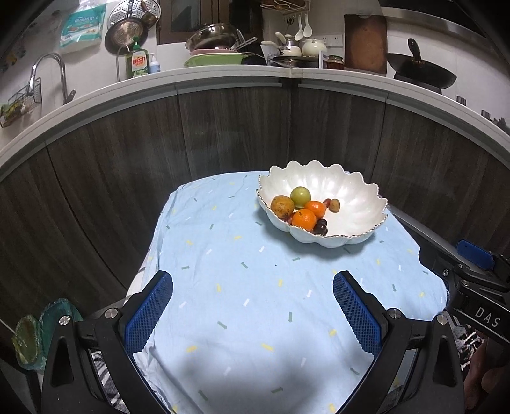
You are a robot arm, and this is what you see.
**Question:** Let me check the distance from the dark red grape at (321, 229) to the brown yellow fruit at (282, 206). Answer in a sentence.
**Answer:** The straight-line distance between the dark red grape at (321, 229) and the brown yellow fruit at (282, 206) is 86 mm.

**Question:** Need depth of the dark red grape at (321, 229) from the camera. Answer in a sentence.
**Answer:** As far as I can tell, the dark red grape at (321, 229) is 347 mm from the camera.

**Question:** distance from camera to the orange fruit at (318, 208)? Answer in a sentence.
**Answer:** In this image, the depth of the orange fruit at (318, 208) is roughly 371 mm.

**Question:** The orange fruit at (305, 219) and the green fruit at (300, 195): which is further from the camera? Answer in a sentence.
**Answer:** From the camera's viewpoint, the farther of the orange fruit at (305, 219) and the green fruit at (300, 195) is the green fruit.

